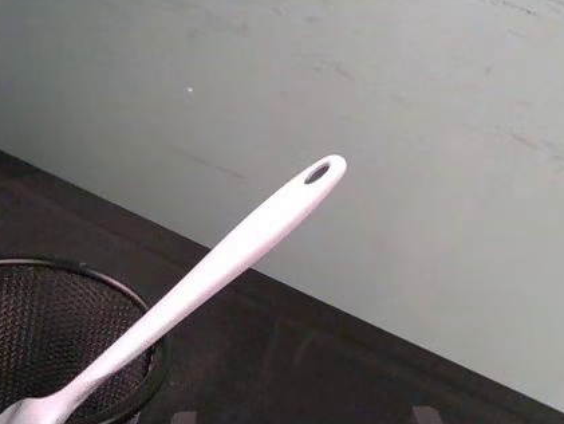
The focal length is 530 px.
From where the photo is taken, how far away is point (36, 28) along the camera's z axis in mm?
774

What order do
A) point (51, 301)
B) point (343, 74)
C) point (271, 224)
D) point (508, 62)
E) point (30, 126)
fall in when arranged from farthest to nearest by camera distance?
point (30, 126), point (343, 74), point (508, 62), point (51, 301), point (271, 224)

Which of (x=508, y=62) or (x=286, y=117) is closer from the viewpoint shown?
(x=508, y=62)

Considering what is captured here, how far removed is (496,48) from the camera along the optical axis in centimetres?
59.3

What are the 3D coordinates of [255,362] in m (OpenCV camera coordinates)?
(-0.018, 0.104, 0.358)

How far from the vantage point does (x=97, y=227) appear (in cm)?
43.5

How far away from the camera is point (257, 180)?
75.8cm

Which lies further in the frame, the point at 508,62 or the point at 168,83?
the point at 168,83

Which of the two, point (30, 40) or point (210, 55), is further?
point (30, 40)

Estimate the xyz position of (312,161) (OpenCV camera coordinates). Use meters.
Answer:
(0.041, -0.068, 0.720)

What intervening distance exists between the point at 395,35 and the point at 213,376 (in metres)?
0.458

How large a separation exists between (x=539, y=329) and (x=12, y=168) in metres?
0.663

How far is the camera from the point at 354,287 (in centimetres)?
77.6

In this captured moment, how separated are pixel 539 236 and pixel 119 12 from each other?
0.622m

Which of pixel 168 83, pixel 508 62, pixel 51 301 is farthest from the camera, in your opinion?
pixel 168 83

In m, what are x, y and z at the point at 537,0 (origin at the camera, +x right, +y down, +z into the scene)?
(0.267, -0.221, 0.563)

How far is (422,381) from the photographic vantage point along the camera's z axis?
386mm

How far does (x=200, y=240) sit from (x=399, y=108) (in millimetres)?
368

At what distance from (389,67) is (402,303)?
330 millimetres

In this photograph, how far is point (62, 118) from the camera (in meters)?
0.826

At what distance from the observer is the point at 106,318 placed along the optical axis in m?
0.207

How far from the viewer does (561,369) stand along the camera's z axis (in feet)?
2.361

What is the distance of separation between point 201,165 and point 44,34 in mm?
302
